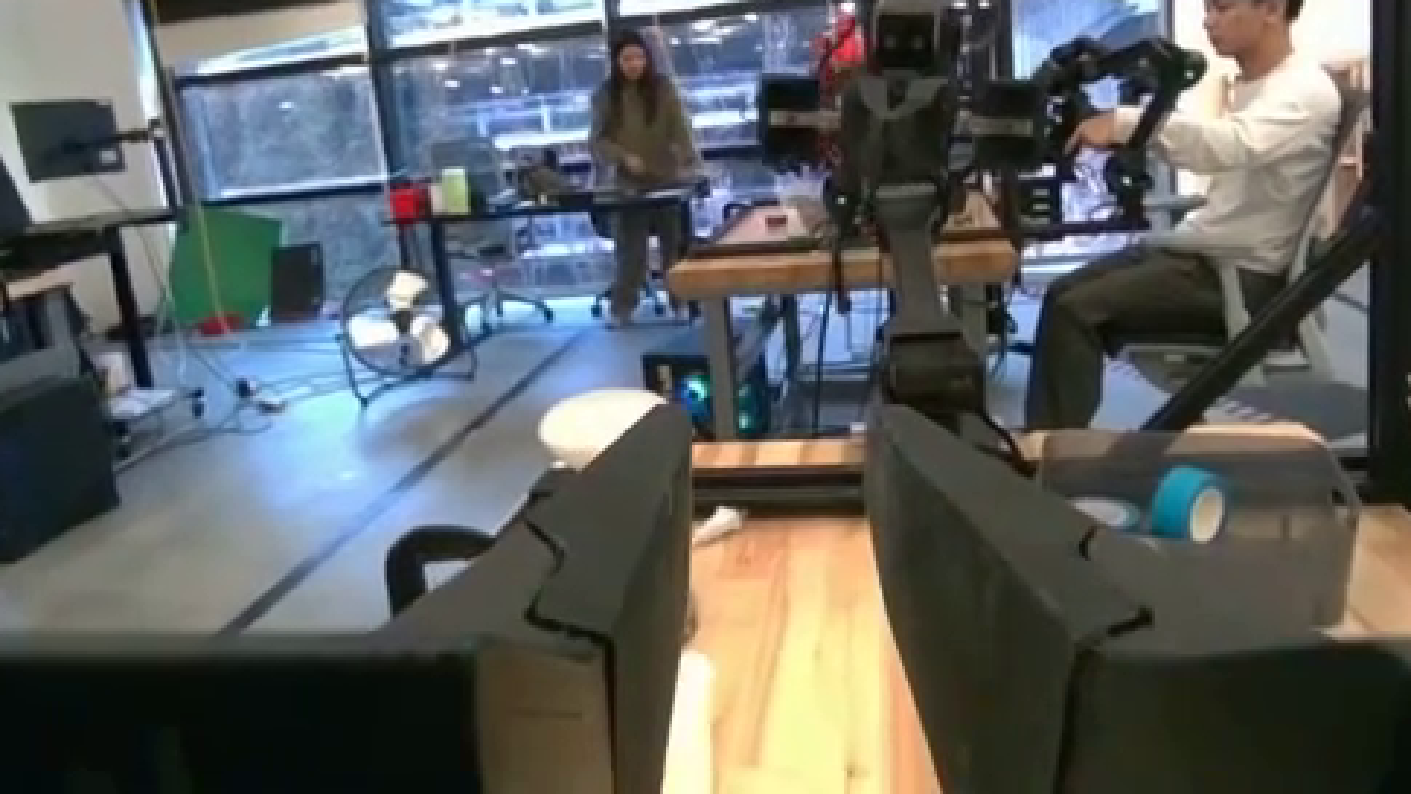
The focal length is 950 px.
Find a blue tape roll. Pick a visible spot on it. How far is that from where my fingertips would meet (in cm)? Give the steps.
Where the fingertips would meet: pixel (786, 445), depth ≈ 11.0 cm
Blue tape roll: pixel (1194, 498), depth ≈ 66.0 cm
Forward = object depth - fingertip depth = 66.0 - 11.0 = 55.0 cm
Right of the fingertips ≈ 33.9 cm
Down from the fingertips ≈ 13.5 cm
Straight-line distance = sqrt(forward^2 + right^2 + down^2) = sqrt(55.0^2 + 33.9^2 + 13.5^2) = 66.0 cm
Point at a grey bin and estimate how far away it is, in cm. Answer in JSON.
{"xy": [1269, 571], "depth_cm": 60.3}
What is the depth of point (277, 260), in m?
5.214
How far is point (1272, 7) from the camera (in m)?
2.167
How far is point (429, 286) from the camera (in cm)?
456.7
